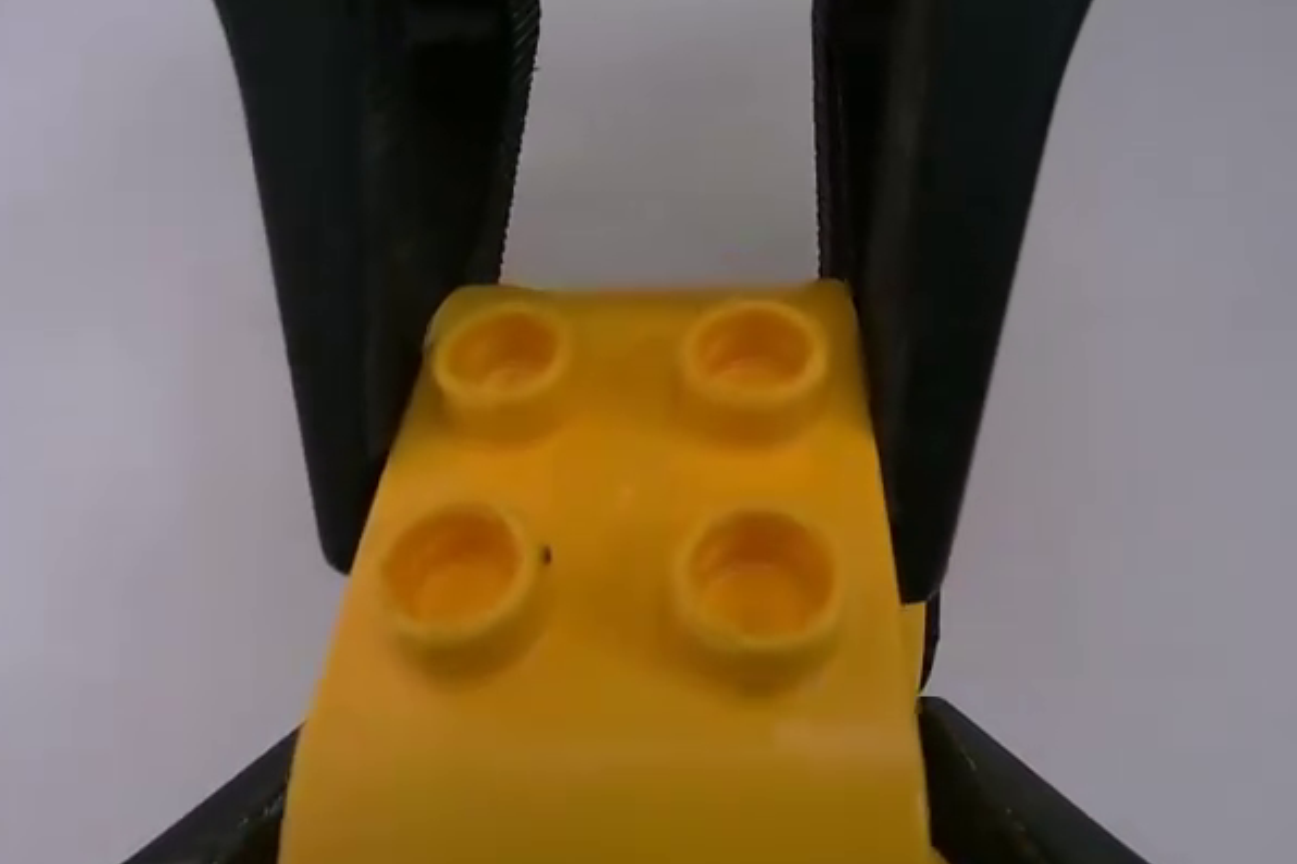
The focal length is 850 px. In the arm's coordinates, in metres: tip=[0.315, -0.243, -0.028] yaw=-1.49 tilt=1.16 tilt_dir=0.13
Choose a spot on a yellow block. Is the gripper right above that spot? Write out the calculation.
Yellow block: at (612, 723)
Where the gripper would land: (623, 751)
Error right in the image: about 0.005 m
Error up in the image: about -0.014 m, after correcting for the viewing angle (in raw pixels, the point is above the landing spot)
Image right, in the arm's axes = (cos(yaw), sin(yaw)) = (cos(-1.49), sin(-1.49)) = (0.081, -0.997)
Image up, in the arm's axes = (-sin(yaw), cos(yaw)) = (0.997, 0.081)
Move = error right * image right + error up * image up = 0.005 * (0.081, -0.997) + (-0.014) * (0.997, 0.081) = (-0.014, -0.006) m
New position = tip + move = (0.315, -0.243) + (-0.014, -0.006) = (0.301, -0.249) m
Distance to move = sqrt((-0.014)^2 + (-0.006)^2) = 0.015 m
Lined up (within 0.02 m)? 0.015 < 0.02, so yes
